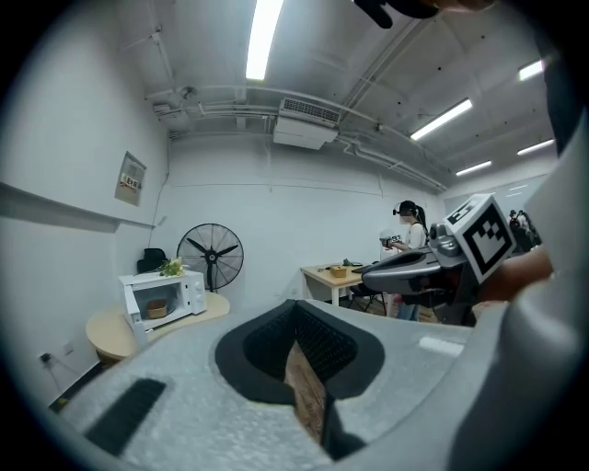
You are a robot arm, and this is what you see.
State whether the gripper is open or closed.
I can't tell for certain, because the gripper's jaws aren't clearly visible.
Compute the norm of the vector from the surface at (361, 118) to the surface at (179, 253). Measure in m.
Around 3.54 metres, point to point.
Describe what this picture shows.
A fisheye view from a gripper shows a white-walled room with a microwave on a round table, a large black fan, a wooden table, and a person standing near another gripper-like device with a black-and-white marker on it.
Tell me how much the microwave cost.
Can't tell from the photo.
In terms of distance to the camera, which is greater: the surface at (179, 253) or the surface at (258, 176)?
The more distant is the surface at (258, 176).
